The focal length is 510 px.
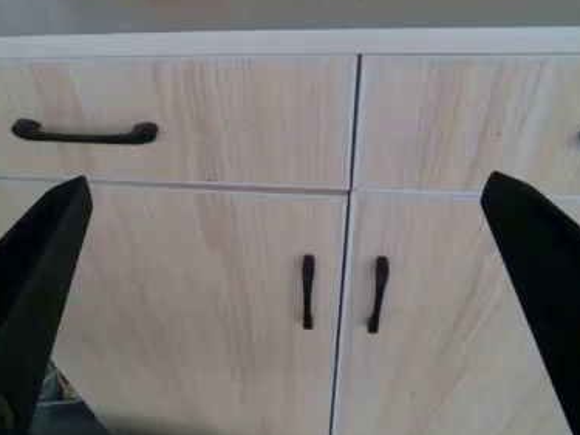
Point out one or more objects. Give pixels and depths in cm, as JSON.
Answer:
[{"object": "drawer", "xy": [194, 112], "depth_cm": 37.7}, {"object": "doors", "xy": [225, 321], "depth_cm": 63.0}]

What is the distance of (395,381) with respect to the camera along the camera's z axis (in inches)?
28.88

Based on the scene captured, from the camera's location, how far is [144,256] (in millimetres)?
529

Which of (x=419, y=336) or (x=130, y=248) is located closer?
(x=130, y=248)

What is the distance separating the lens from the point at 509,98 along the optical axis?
37.0cm

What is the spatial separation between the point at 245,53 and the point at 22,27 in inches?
6.88

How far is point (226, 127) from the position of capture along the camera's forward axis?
0.39 metres

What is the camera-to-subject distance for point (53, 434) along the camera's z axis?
1.17 metres

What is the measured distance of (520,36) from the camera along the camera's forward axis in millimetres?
337

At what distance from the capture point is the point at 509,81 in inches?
14.12

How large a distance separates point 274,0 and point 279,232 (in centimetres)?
20.7

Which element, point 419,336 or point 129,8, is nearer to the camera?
point 129,8

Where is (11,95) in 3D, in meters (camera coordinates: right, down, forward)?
(-0.213, -0.093, 0.373)

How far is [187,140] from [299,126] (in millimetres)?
89

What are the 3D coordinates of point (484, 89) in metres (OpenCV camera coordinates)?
(0.134, -0.089, 0.363)

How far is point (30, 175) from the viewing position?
17.38 inches

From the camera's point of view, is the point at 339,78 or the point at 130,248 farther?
the point at 130,248

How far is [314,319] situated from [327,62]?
348mm
